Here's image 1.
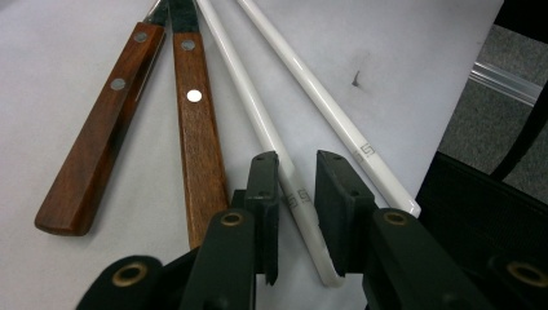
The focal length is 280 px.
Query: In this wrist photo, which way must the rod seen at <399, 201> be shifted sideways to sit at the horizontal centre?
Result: left
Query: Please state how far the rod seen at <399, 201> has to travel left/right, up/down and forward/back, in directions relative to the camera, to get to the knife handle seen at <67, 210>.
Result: left 12.1 cm / down 0.2 cm / back 0.9 cm
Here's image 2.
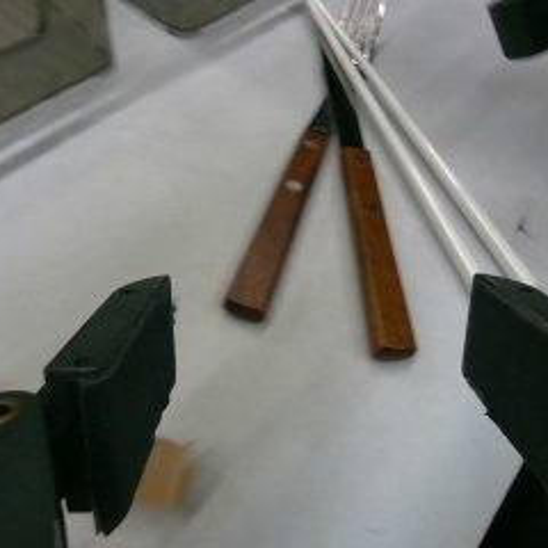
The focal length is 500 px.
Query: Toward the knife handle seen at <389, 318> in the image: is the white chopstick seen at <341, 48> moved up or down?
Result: down
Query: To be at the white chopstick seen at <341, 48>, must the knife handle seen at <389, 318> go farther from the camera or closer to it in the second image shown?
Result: farther
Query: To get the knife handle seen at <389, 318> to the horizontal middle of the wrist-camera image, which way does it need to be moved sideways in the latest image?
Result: left
